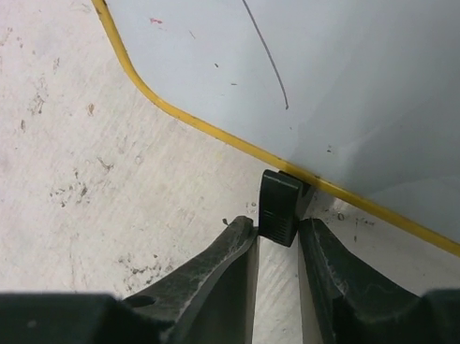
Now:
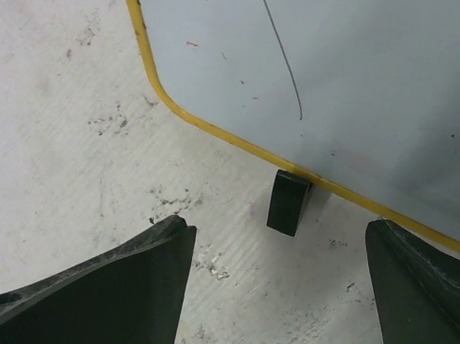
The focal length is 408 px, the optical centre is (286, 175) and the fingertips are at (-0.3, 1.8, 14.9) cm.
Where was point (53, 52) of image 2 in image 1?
[8, 126]
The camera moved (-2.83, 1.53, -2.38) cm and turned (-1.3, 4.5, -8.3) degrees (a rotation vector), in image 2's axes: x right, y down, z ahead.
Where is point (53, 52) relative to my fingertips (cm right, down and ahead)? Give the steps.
Match in image 1: (8, 126)
Lens distortion: small
Without the rotation = (8, 126) rotated by (1.3, -4.5, 8.3) degrees = (-31, 69)
Shift in x = -31 - 53 = -84 px
Pixels from centre = -31 - 286 = -317 px
Depth = (focal length * move right - pixels from centre * move ahead) / shift = (408 * (-2.83) - (-317) * (-2.38)) / (-84) = (-1154.64 - 754.46) / (-84) = -1909.1 / (-84) = 22.7 cm
Right of the camera: about -13.2 cm
Down from the camera: about -6.9 cm
From the fingertips = (right, down, depth) - fingertips = (-13.2, -6.9, 22.7) - (-0.3, 1.8, 14.9) = (-12.9, -8.7, 7.8) cm
Would the fingertips close on that exact spot? no
